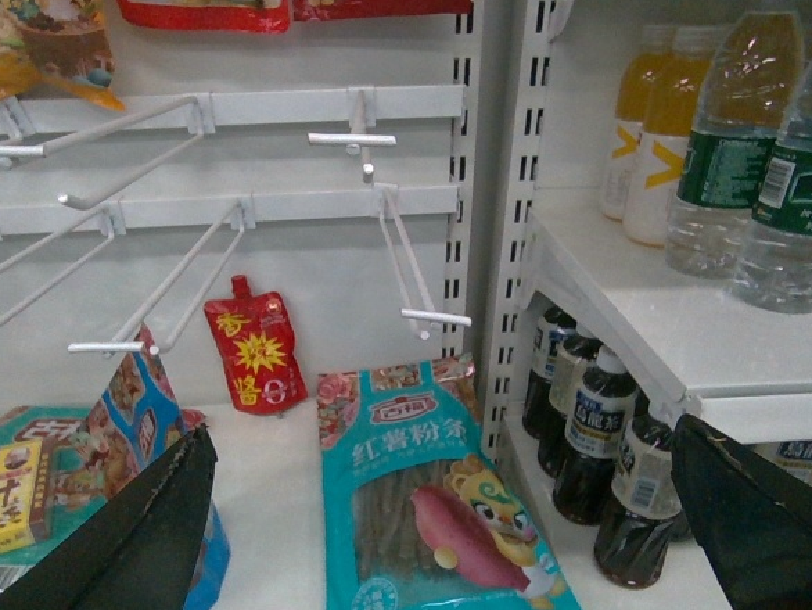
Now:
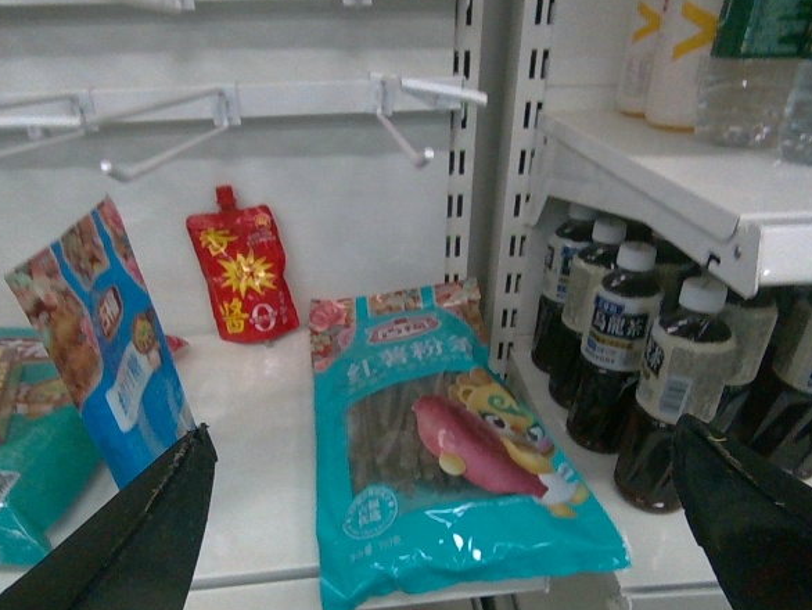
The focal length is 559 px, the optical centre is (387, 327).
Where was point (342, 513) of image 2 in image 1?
[349, 601]
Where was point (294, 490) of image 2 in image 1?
[305, 572]
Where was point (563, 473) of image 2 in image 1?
[544, 564]
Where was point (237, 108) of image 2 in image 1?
[252, 215]
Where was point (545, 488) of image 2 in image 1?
[527, 581]
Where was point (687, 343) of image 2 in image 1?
[655, 450]
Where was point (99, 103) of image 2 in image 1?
[127, 212]
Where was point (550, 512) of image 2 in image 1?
[531, 605]
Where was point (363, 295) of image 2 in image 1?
[367, 369]
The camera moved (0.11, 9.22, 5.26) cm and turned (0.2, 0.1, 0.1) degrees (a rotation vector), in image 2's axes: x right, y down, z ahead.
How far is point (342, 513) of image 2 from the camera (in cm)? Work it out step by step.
In image 1: (349, 601)
Lens distortion: small
Corrected for the turn = (349, 601) rotated by (-0.2, -0.1, -0.1) degrees = (348, 604)
Disparity in y = 604 - 513 = 91 px
Pixels from centre = 604 - 327 = 277 px
Depth = (focal length * move down - pixels from centre * move ahead) / disparity = (559 * 9.22 - 277 * 5.26) / 91 = (5153.98 - 1457.02) / 91 = 3696.96 / 91 = 40.6 cm
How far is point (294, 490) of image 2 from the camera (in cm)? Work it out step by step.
In image 1: (305, 572)
Lens distortion: small
Corrected for the turn = (305, 572) rotated by (-0.2, -0.1, -0.1) degrees = (304, 575)
Disparity in y = 575 - 490 = 85 px
Pixels from centre = 575 - 327 = 248 px
Depth = (focal length * move down - pixels from centre * move ahead) / disparity = (559 * 9.22 - 248 * 5.26) / 85 = (5153.98 - 1304.48) / 85 = 3849.5 / 85 = 45.3 cm
